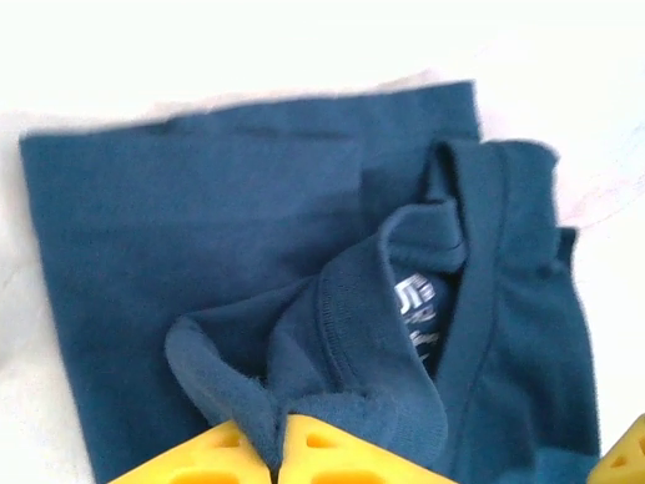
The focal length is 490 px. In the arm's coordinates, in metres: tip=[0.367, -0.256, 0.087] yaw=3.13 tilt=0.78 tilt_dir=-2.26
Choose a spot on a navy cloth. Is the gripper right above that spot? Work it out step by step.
Navy cloth: at (346, 262)
Where the gripper would land: (169, 404)
Offset right in the image ≈ 0.050 m
Offset up in the image ≈ 0.042 m
Image right, in the arm's axes = (cos(yaw), sin(yaw)) = (cos(3.13), sin(3.13)) = (-1.000, 0.012)
Image up, in the arm's axes = (-sin(yaw), cos(yaw)) = (-0.012, -1.000)
Move = offset right × image right + offset up × image up = 0.050 × (-1.000, 0.012) + 0.042 × (-0.012, -1.000) = (-0.051, -0.041) m
New position = tip + move = (0.367, -0.256) + (-0.051, -0.041) = (0.316, -0.297) m
Length of the move = √((-0.051)² + (-0.041)²) = 0.065 m
Lined up (within 0.02 m)? 0.065 ≥ 0.02, so no
